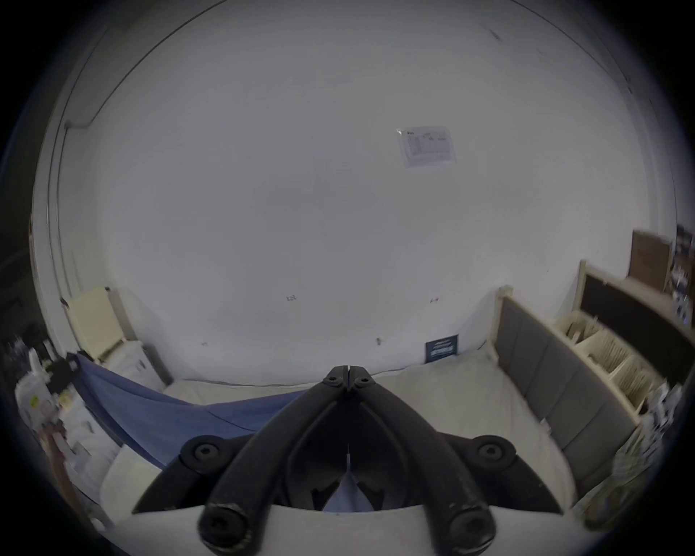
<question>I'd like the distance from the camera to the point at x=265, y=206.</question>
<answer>It's 0.736 metres away.</answer>
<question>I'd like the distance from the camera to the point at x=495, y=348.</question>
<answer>It's 0.726 metres away.</answer>
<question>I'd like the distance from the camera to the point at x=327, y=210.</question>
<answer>It's 0.748 metres away.</answer>
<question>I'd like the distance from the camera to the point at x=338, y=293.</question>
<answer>It's 0.845 metres away.</answer>
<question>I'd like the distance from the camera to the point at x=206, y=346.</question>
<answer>It's 0.936 metres away.</answer>
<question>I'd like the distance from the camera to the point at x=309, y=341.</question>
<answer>It's 0.912 metres away.</answer>
